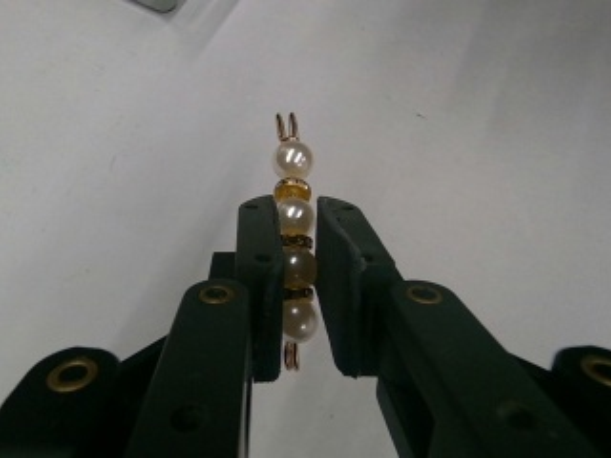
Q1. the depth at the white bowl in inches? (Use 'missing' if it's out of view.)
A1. missing

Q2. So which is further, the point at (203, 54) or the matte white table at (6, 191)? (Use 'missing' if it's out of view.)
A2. point at (203, 54)

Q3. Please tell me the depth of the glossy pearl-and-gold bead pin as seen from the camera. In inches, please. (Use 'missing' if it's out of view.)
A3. 4.0

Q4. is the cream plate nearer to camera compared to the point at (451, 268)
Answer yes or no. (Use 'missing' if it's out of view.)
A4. missing

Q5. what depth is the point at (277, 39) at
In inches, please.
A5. 8.5

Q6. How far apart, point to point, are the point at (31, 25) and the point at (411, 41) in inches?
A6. 7.8

